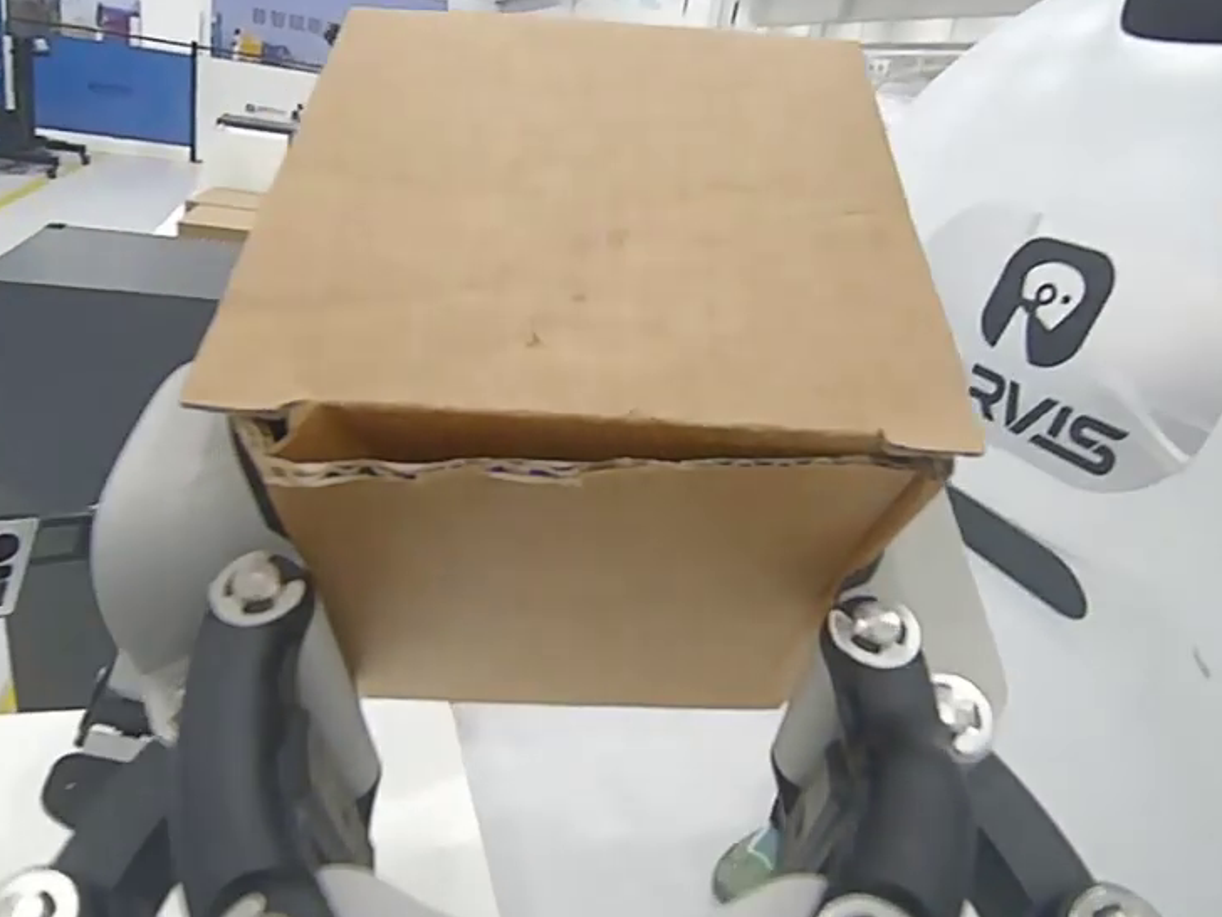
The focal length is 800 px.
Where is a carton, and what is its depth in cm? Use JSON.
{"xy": [581, 314], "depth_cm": 8.8}
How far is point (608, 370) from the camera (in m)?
0.084
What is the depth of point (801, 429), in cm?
8.1
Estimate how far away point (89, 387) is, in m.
1.115
